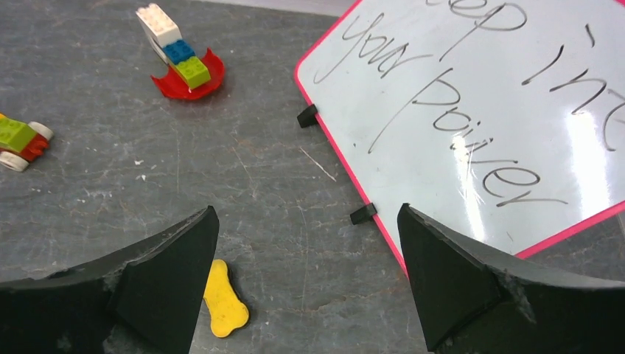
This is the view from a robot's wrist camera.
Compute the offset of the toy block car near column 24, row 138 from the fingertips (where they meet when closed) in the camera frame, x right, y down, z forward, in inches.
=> -13.6, -2.6, 9.2
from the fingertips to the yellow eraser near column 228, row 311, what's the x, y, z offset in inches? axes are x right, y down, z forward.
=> -3.1, 4.4, 6.2
